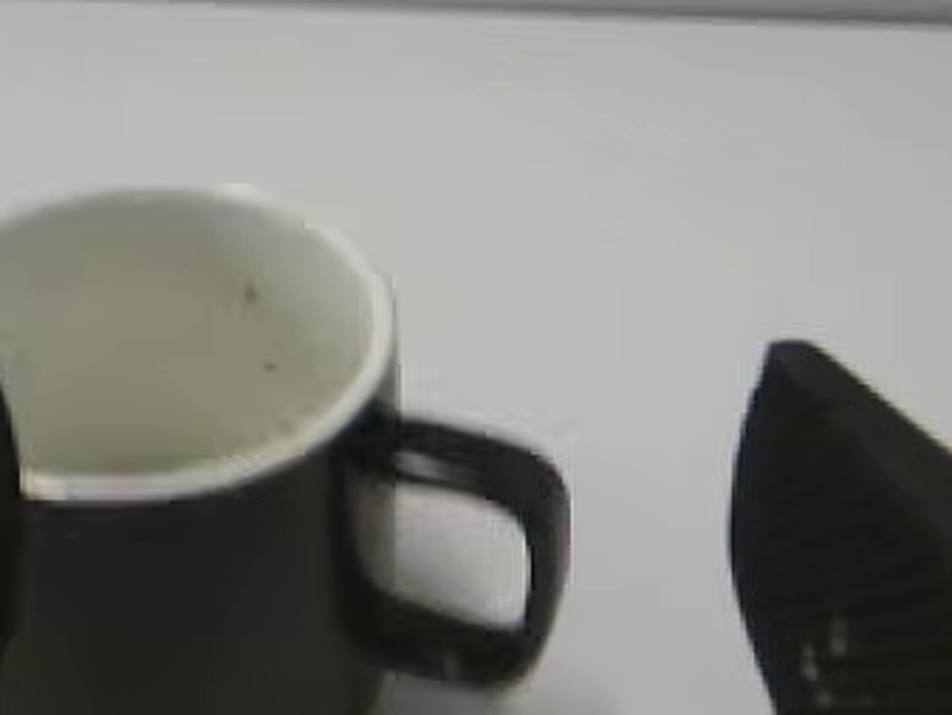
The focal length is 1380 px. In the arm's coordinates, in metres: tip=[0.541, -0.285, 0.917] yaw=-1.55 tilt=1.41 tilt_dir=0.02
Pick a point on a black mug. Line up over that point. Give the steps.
Black mug: pixel (156, 512)
Spot straight below the gripper: below the picture
Offset right in the picture ≈ -0.029 m
Offset up in the picture ≈ 0.046 m
Picture right, in the arm's axes = (cos(yaw), sin(yaw)) = (cos(-1.55), sin(-1.55)) = (0.021, -1.000)
Picture up, in the arm's axes = (-sin(yaw), cos(yaw)) = (1.000, 0.021)
Move = offset right × picture right + offset up × picture up = -0.029 × (0.021, -1.000) + 0.046 × (1.000, 0.021) = (0.045, 0.030) m
Target = tip + move = (0.541, -0.285) + (0.045, 0.030) = (0.586, -0.255) m
Length of the move = √(0.045² + 0.030²) = 0.054 m
Already lined up (within 0.02 m)? 0.054 ≥ 0.02, so no
